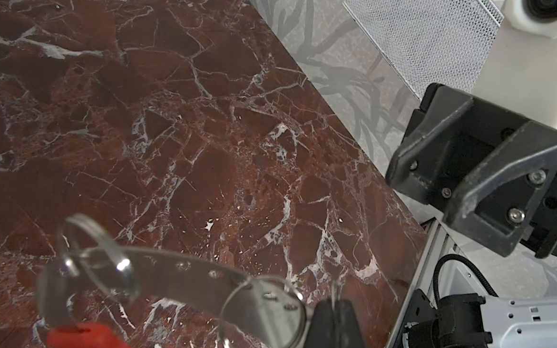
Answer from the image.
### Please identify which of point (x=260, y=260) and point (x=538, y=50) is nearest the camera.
Point (x=538, y=50)

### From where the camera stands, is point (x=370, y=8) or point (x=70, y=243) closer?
Point (x=70, y=243)

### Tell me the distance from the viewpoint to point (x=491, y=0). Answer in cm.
About 49.4 cm

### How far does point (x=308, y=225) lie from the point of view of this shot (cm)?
About 55.2 cm

